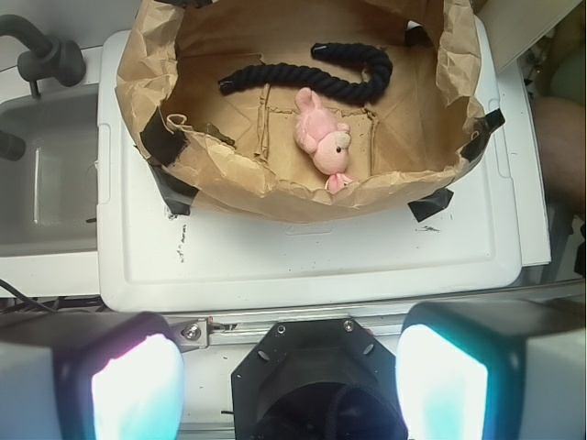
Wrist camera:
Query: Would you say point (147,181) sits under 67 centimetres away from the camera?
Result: Yep.
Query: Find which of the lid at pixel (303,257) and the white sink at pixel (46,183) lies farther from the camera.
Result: The white sink.
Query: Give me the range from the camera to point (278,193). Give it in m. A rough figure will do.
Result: 0.16 metres.
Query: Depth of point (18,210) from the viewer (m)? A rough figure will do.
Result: 0.36 metres.
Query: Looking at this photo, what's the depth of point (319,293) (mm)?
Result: 284 millimetres.
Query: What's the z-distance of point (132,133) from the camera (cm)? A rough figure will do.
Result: 19 centimetres.
